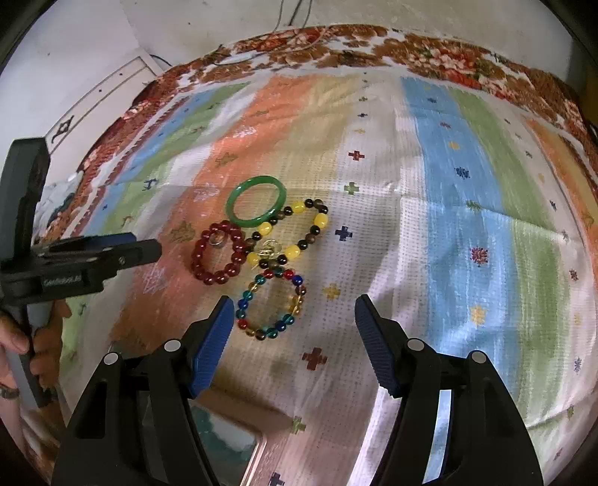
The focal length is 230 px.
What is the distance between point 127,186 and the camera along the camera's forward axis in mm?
359

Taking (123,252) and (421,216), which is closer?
(123,252)

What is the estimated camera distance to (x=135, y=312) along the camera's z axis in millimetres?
210

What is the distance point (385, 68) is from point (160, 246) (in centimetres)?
62.0

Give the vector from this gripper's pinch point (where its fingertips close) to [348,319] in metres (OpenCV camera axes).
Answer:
(0.040, 0.025, 0.048)

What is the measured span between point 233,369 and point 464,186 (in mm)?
313

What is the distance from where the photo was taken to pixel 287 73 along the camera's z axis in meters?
0.480

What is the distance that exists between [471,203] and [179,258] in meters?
0.340

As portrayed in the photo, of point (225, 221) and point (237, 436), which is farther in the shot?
point (225, 221)

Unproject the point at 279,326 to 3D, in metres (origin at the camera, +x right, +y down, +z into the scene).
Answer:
(-0.015, 0.068, 0.184)

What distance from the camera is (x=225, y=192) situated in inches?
11.19

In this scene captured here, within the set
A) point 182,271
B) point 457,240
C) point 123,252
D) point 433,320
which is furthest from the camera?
point 182,271

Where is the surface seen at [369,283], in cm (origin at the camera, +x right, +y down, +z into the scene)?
(6.1, 3.3, 18.8)

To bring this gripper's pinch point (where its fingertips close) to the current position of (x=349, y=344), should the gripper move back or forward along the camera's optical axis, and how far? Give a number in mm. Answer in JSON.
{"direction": "forward", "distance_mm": 37}

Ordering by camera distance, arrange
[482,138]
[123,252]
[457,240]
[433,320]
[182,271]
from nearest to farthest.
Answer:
[123,252] → [433,320] → [457,240] → [182,271] → [482,138]

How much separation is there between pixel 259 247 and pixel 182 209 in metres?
0.140

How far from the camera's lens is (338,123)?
1.032 feet

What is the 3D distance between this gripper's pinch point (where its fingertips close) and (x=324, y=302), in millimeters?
65

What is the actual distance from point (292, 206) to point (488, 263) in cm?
21.5

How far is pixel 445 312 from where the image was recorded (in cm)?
16.0

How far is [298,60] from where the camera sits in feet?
1.759

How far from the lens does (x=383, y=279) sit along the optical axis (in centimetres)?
18.8

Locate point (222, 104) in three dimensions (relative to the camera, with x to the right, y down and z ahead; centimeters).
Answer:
(-17.4, -32.4, 44.1)

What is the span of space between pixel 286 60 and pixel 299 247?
675 millimetres

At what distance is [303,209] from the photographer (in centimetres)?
23.9

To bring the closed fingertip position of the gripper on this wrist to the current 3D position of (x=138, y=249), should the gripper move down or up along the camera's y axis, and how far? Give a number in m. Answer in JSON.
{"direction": "up", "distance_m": 0.033}

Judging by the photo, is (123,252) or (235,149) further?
(235,149)
